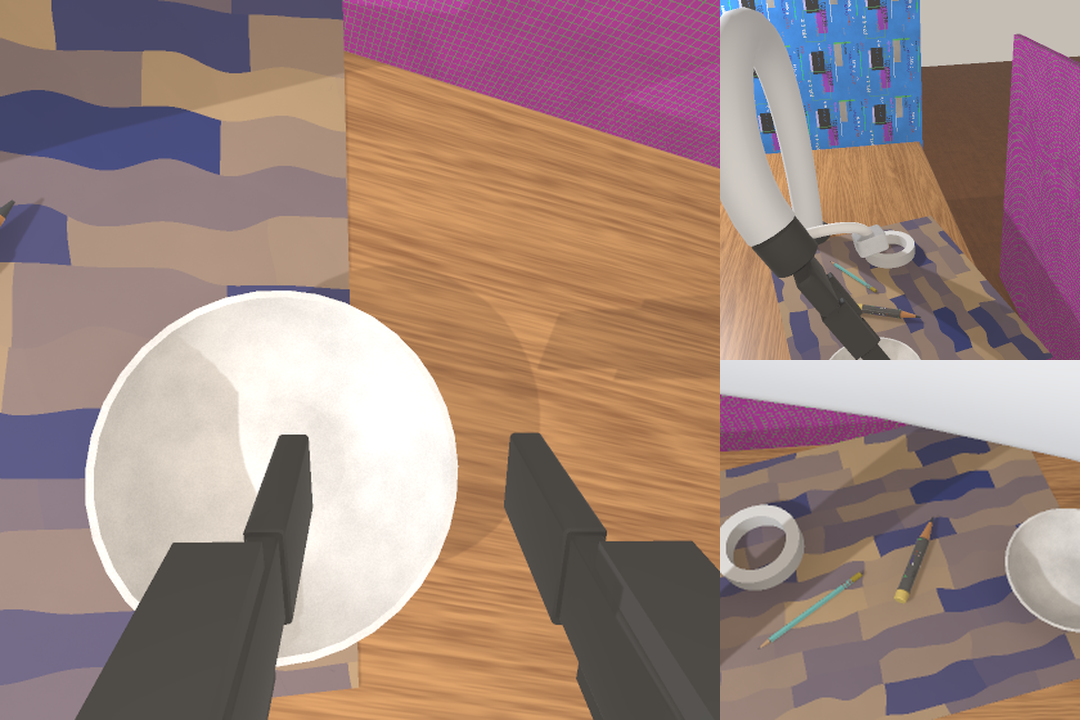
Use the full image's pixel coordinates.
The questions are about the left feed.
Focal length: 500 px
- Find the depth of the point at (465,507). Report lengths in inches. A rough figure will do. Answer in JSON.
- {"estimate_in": 10}
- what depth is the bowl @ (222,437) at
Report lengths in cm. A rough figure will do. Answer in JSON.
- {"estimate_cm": 24}
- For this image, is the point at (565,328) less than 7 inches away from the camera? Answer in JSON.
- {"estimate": false}
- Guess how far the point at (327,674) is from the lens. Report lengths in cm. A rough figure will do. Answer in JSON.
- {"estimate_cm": 23}
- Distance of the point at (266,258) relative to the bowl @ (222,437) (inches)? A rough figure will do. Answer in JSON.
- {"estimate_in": 4}
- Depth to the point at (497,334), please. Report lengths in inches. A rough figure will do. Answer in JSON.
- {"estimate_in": 11}
